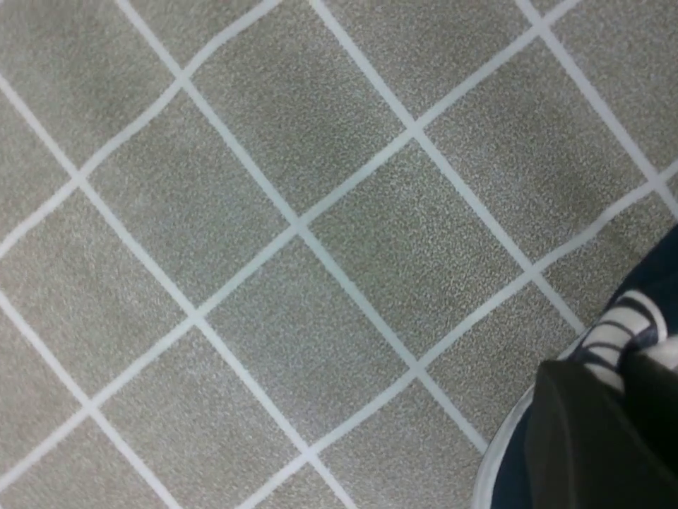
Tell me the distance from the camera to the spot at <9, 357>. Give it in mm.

178 millimetres.

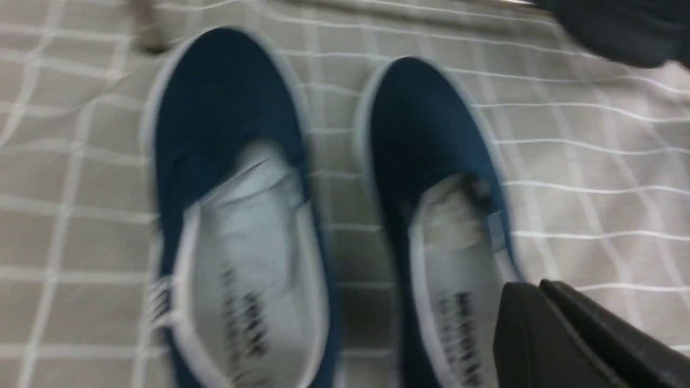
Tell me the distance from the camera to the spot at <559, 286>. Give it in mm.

112 millimetres.

